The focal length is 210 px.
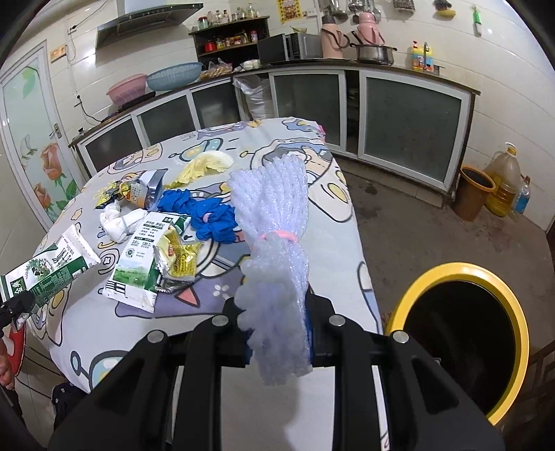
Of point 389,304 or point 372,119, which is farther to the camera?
point 372,119

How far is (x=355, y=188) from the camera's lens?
124.3 centimetres

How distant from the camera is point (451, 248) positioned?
0.803 m

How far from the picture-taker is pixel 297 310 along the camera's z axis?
0.076 meters

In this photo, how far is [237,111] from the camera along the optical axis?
1757 millimetres

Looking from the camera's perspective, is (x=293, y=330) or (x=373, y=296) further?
(x=373, y=296)

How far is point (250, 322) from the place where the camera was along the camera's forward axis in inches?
3.02

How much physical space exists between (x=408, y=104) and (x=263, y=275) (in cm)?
118.8

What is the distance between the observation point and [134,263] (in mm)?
220

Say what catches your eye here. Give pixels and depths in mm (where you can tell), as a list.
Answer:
- yellow-rimmed trash bin [465,340]
- white wad [121,222]: 285 mm
- orange bucket [475,194]

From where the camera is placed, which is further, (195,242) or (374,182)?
(374,182)

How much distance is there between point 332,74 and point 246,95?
816 millimetres

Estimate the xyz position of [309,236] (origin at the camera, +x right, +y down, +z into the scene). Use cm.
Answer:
(3.9, 1.3, 26.3)

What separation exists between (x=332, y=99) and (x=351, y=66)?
27.4 centimetres

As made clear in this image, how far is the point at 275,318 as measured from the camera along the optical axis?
0.076m

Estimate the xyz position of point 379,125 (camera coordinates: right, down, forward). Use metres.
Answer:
(0.578, -0.572, 1.016)

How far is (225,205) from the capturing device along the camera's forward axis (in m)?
0.289

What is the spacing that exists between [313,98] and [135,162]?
1.156 meters
